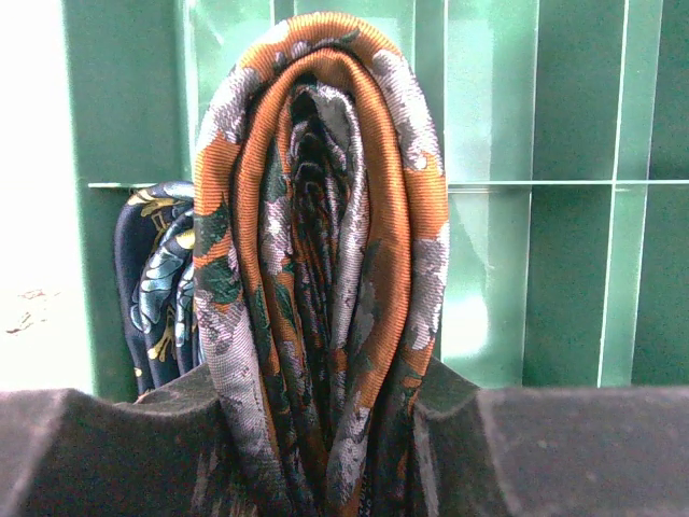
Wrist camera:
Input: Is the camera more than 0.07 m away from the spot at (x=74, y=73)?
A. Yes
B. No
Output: A
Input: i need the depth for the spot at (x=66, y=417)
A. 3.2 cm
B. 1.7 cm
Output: A
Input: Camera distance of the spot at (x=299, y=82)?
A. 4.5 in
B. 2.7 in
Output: B
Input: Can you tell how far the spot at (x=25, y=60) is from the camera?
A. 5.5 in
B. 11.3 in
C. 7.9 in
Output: C
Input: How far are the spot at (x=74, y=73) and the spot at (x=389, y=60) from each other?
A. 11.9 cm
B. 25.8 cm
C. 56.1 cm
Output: A
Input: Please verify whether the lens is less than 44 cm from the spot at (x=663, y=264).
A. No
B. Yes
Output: B
